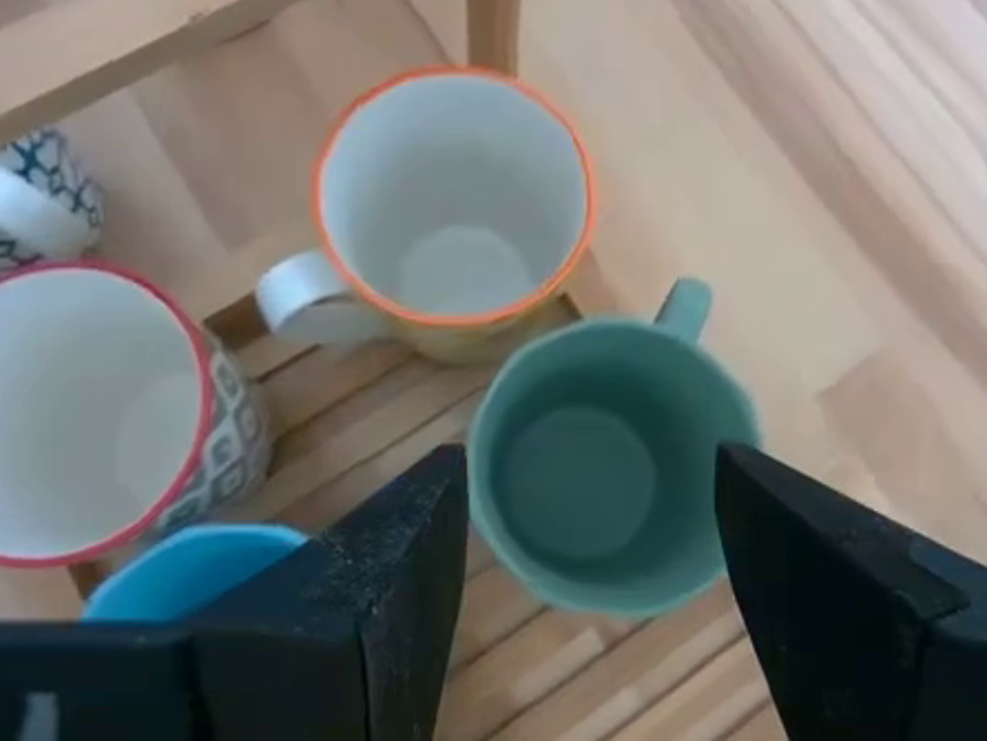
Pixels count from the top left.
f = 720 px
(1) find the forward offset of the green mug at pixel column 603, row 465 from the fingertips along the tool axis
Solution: 6.7 in.
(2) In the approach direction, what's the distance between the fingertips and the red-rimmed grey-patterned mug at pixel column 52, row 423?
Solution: Roughly 4.6 in.
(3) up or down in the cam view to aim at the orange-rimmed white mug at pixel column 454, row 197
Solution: Shift up.
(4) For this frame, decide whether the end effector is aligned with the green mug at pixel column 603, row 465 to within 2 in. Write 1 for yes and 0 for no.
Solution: 0
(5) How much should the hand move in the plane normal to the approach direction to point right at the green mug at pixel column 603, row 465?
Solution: The alignment correction needed for the green mug at pixel column 603, row 465 in the gripper's own frame is 0.7 in to the right and 3.8 in down.
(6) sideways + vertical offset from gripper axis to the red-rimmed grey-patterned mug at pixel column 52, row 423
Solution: Move 6.7 in to the left and 2.0 in down.
